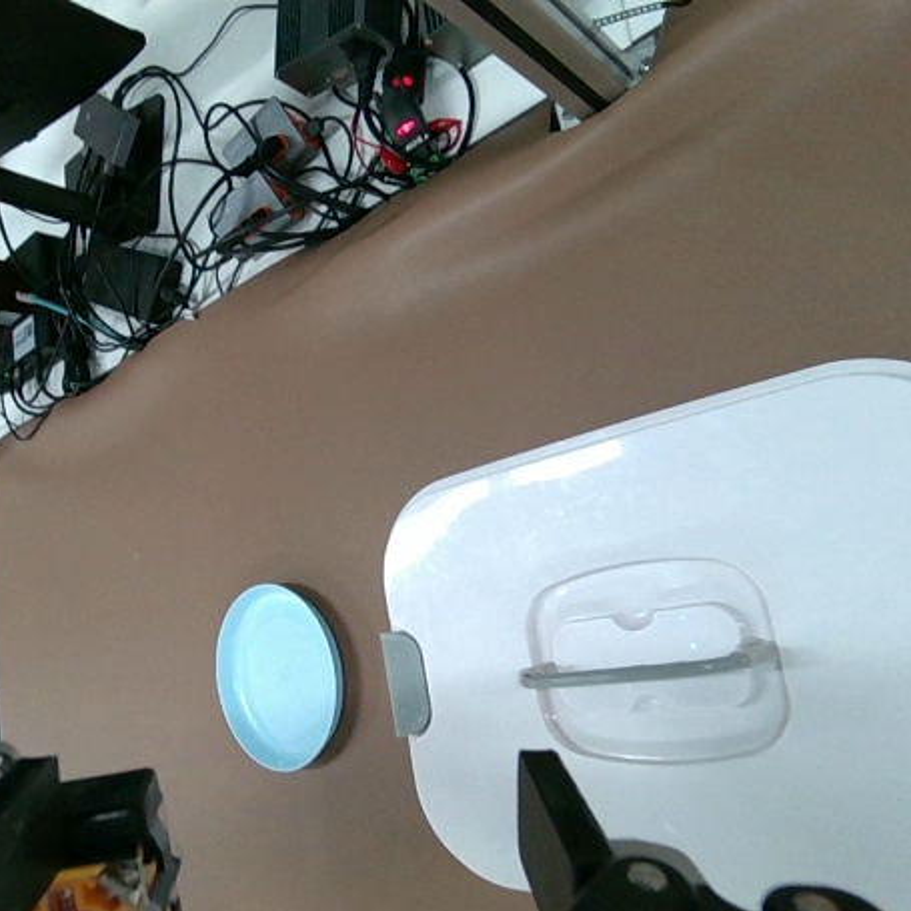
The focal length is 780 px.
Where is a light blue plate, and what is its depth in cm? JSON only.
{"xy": [281, 681], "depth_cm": 76.8}
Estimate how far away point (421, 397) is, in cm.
67.5
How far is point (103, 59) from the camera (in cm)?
81.5
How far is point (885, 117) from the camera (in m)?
0.447
